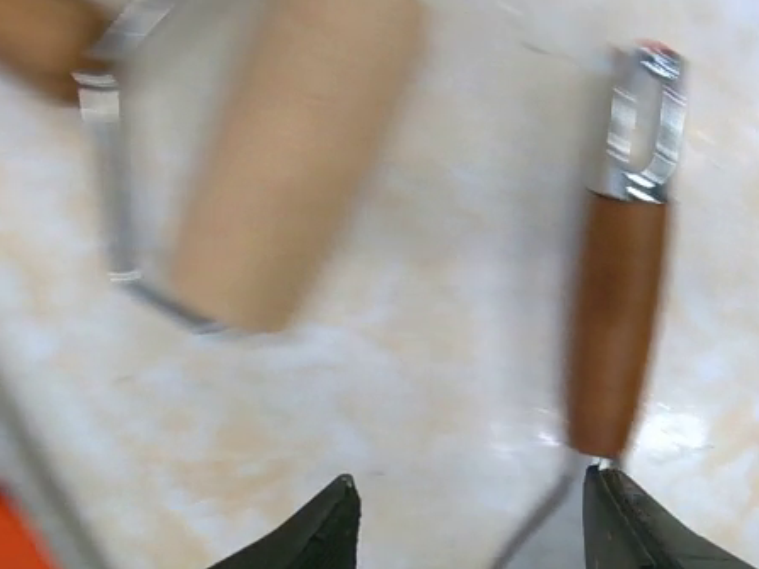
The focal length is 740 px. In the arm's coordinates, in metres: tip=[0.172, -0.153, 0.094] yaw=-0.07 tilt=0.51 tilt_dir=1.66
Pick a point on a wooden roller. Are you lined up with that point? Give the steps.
Wooden roller: at (323, 78)
Going straight down, the gripper lands at: (507, 353)
Gap right in the picture ≈ -0.043 m
Gap up in the picture ≈ 0.079 m
Picture right, in the arm's axes = (cos(yaw), sin(yaw)) = (cos(-0.07), sin(-0.07)) = (0.998, -0.070)
Picture up, in the arm's axes = (-sin(yaw), cos(yaw)) = (0.070, 0.998)
Move = gap right · picture right + gap up · picture up = -0.043 · (0.998, -0.070) + 0.079 · (0.070, 0.998) = (-0.037, 0.082) m
Target = tip + move = (0.172, -0.153) + (-0.037, 0.082) = (0.135, -0.071) m
Distance to move = √((-0.037)² + 0.082²) = 0.090 m
Lined up (within 0.02 m)? 0.090 ≥ 0.02, so no
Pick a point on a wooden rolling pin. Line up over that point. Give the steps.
Wooden rolling pin: at (33, 24)
Going straight down, the gripper lands at: (507, 353)
Gap right in the picture ≈ -0.116 m
Gap up in the picture ≈ 0.092 m
Picture right, in the arm's axes = (cos(yaw), sin(yaw)) = (cos(-0.07), sin(-0.07)) = (0.998, -0.070)
Picture up, in the arm's axes = (-sin(yaw), cos(yaw)) = (0.070, 0.998)
Move = gap right · picture right + gap up · picture up = -0.116 · (0.998, -0.070) + 0.092 · (0.070, 0.998) = (-0.109, 0.100) m
Target = tip + move = (0.172, -0.153) + (-0.109, 0.100) = (0.063, -0.053) m
Distance to move = √((-0.109)² + 0.100²) = 0.148 m
Lined up before the move (within 0.02 m)? 0.148 ≥ 0.02, so no
